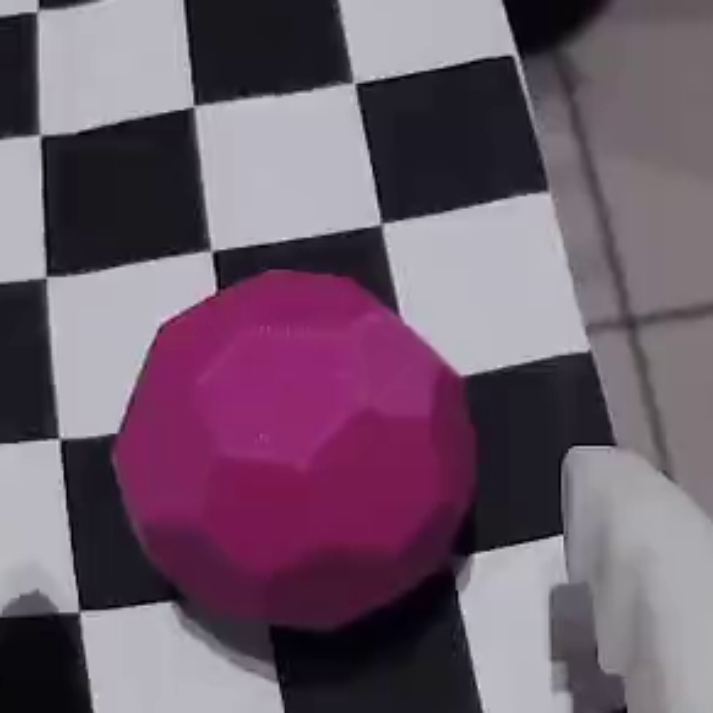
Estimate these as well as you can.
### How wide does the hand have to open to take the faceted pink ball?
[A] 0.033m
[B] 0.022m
A

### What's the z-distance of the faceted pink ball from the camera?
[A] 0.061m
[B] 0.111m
B

